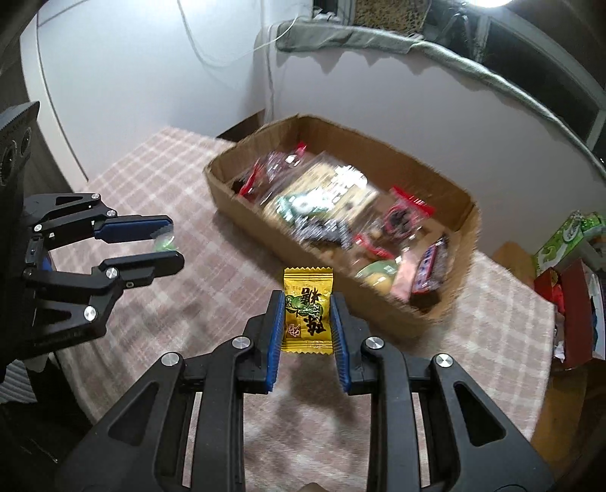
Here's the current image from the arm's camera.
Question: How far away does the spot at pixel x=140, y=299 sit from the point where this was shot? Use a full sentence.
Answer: From where the picture was taken, the spot at pixel x=140, y=299 is about 193 millimetres away.

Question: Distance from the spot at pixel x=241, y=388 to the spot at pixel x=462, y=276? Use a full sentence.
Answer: Going straight from the spot at pixel x=462, y=276 to the spot at pixel x=241, y=388 covers 171 millimetres.

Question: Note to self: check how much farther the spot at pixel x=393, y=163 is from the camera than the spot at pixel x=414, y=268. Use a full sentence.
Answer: Subtracting the depth of the spot at pixel x=414, y=268 from that of the spot at pixel x=393, y=163 gives 51 millimetres.

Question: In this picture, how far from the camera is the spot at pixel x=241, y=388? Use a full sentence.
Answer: Looking through the camera, the spot at pixel x=241, y=388 is about 65 millimetres away.

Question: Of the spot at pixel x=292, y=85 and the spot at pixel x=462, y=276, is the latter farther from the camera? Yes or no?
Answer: no

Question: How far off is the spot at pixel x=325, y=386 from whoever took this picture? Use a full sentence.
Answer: The camera sees the spot at pixel x=325, y=386 at a depth of 160 millimetres.

